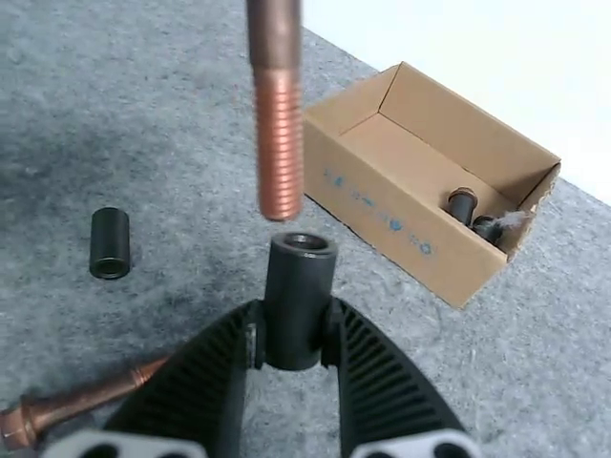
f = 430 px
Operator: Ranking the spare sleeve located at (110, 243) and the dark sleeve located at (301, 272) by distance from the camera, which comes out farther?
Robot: the spare sleeve
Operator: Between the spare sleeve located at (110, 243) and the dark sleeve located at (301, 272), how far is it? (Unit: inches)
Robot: about 5.6 inches
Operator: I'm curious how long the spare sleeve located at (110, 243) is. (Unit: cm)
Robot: about 3.9 centimeters
